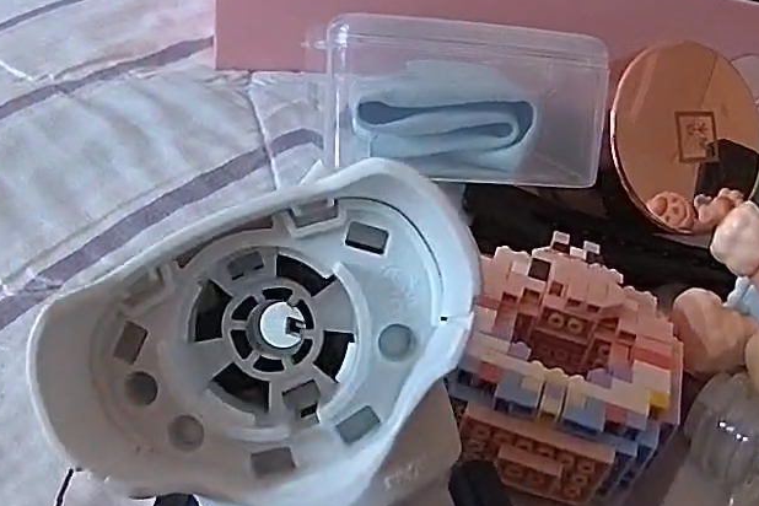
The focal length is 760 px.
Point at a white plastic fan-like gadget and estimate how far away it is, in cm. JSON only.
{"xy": [262, 369], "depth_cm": 8.9}
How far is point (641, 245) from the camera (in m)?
0.170
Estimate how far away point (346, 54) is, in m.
0.154
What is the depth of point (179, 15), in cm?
26.9
